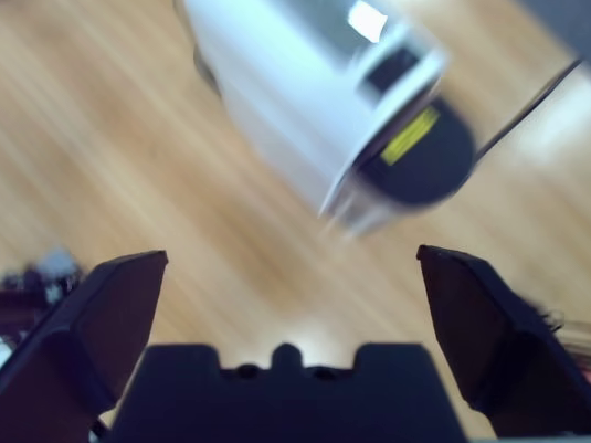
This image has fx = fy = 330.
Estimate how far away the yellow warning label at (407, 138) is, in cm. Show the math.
Actual span ≈ 5.8 cm
Edge pixels: (385, 161), (435, 111)
Apparent span = √((435 - 385)² + (161 - 111)²) = 71 px
Distance = focal length × actual span / apparent span = 330 × 5.8 / 71 = 27.0 cm
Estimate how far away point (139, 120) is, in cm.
42.7
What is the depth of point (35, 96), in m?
0.426
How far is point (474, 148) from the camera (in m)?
0.260
